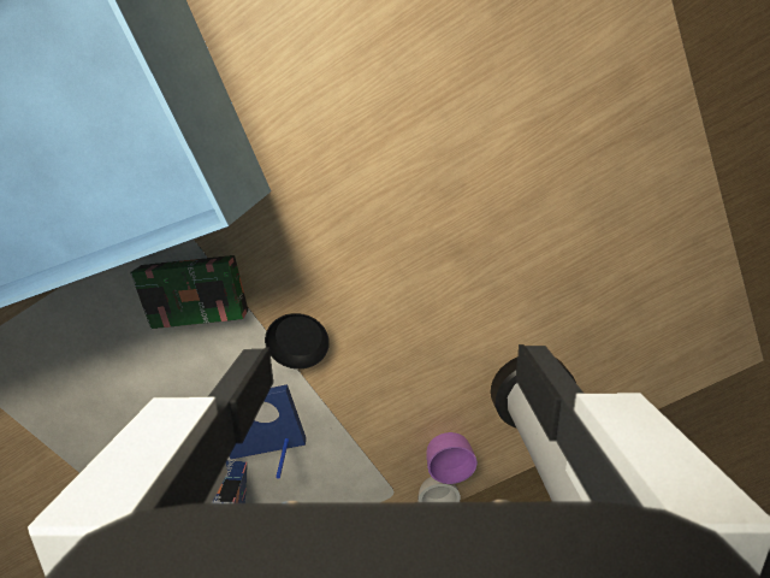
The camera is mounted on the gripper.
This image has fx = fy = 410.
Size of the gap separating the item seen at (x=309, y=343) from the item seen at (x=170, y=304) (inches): 1.0 inches
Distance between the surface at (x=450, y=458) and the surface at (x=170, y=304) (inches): 13.9 inches
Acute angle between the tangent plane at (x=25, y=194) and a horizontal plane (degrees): 0 degrees
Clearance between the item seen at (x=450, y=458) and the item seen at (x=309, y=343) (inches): 6.8 inches
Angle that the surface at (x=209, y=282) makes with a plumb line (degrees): 90 degrees
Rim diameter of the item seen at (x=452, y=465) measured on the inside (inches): 2.1 inches
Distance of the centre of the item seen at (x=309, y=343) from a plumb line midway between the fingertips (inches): 5.5 inches
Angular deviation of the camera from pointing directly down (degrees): 23 degrees
